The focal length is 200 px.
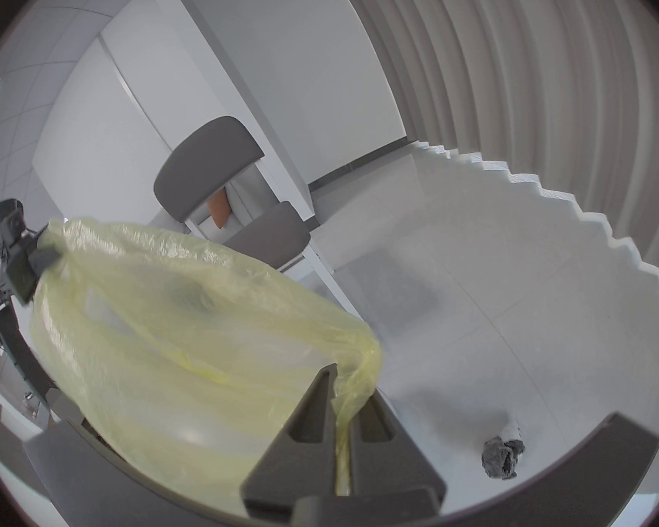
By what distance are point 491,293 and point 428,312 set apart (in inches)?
8.93

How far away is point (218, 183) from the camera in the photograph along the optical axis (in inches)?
23.45

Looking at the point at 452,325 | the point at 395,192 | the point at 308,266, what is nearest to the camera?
the point at 308,266

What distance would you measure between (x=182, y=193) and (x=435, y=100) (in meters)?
1.606

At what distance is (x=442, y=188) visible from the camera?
1.041 meters

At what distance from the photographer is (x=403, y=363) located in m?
0.545

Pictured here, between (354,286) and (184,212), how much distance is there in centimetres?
72.9

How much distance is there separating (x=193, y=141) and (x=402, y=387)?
100.3 cm

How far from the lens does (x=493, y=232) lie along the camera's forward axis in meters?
0.674

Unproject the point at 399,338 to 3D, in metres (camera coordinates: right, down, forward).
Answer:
(0.230, 0.246, 0.607)

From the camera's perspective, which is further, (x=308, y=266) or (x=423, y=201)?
(x=423, y=201)

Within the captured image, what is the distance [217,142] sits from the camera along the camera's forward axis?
0.535m

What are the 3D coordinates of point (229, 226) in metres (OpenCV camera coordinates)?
(-0.645, -0.236, 1.204)

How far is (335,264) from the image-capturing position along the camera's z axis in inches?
40.07

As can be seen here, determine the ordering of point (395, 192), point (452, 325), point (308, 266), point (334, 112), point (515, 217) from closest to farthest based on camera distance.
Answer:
point (308, 266) → point (452, 325) → point (515, 217) → point (395, 192) → point (334, 112)

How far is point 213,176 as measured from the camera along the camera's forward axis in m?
0.579

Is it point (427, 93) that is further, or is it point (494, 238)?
point (427, 93)

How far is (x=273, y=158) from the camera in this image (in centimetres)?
106.7

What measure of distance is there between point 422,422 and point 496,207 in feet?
3.105

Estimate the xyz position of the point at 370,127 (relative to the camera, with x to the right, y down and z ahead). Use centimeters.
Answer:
(38.3, -129.6, 164.7)

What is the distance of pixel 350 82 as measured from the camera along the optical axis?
4.527 ft

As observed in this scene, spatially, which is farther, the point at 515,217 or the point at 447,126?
the point at 447,126

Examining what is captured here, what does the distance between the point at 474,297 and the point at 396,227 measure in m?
0.546
